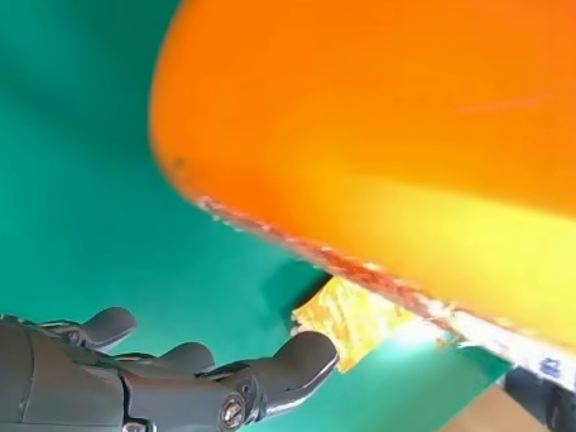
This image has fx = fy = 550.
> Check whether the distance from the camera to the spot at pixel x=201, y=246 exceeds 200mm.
yep
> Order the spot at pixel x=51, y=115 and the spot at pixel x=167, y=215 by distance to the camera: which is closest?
the spot at pixel x=51, y=115
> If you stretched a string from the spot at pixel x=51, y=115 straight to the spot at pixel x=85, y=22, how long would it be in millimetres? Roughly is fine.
approximately 41mm
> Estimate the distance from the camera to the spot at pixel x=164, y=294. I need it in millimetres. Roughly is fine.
approximately 314mm
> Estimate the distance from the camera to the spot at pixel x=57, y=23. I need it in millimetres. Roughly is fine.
approximately 203mm
